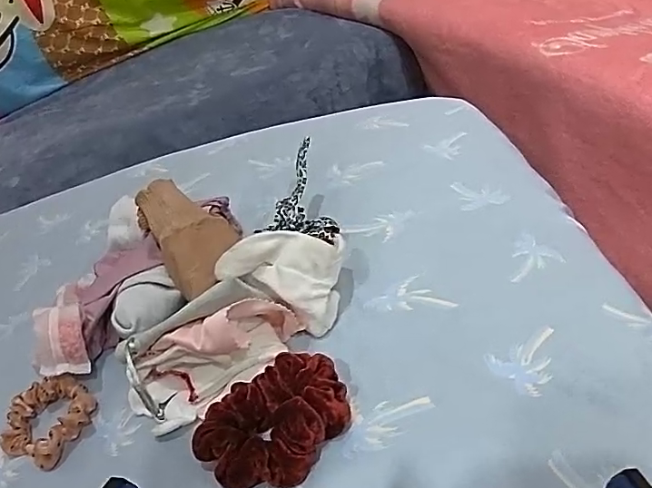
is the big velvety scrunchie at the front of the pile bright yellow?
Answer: no, it's dark red
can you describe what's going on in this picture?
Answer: a small heap of crumpled fabric items in white, pink, purple and tan sits on a light blue surface printed with palm trees, with a dark red velvety scrunchie and a peach one beside it. behind it are a grey-blue padded surface, a colorful printed fabric and a pink blanket-like cover. the tips of a gripper just peek in at the bottom edge.
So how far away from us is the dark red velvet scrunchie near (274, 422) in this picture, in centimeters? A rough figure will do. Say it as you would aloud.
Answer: Twenty-nine centimetres
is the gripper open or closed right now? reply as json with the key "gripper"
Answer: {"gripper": "open"}
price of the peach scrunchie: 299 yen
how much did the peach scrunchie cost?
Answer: 299 yen
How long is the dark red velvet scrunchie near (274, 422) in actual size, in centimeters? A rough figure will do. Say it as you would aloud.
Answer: Nine centimetres
